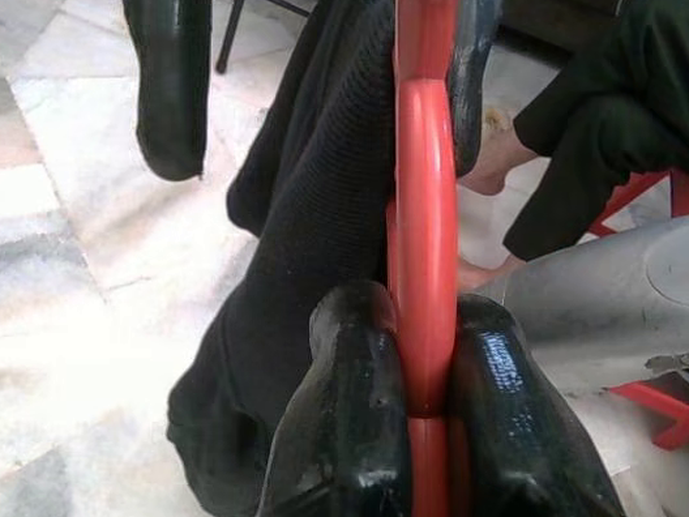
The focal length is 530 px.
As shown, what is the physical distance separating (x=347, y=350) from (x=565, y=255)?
0.293 metres

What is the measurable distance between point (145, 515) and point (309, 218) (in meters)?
0.757

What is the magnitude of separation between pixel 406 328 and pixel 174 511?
31.07 inches

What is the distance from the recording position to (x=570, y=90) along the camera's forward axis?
725 mm

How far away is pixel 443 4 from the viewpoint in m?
0.067

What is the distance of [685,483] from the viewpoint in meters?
0.937

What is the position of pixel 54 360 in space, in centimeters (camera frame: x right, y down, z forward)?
(-43.7, 15.5, 81.3)

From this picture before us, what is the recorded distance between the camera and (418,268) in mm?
72

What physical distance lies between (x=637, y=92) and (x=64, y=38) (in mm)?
1124

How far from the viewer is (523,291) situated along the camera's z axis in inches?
13.25

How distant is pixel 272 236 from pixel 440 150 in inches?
3.03

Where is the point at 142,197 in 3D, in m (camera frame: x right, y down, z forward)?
(-0.372, -0.112, 0.990)

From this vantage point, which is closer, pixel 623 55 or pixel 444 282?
pixel 444 282

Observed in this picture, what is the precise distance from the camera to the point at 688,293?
254 mm

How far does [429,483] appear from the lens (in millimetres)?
71

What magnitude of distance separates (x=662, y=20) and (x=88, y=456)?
36.72 inches

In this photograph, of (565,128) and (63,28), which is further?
(63,28)

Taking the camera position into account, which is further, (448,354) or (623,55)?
(623,55)

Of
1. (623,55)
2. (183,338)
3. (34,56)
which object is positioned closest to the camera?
(623,55)

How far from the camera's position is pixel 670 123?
642 millimetres

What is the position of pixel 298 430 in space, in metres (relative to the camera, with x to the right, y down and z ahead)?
(-0.006, 0.021, 0.064)

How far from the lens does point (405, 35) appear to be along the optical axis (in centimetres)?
7.1

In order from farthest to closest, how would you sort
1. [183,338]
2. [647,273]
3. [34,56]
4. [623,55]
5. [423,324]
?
1. [34,56]
2. [183,338]
3. [623,55]
4. [647,273]
5. [423,324]
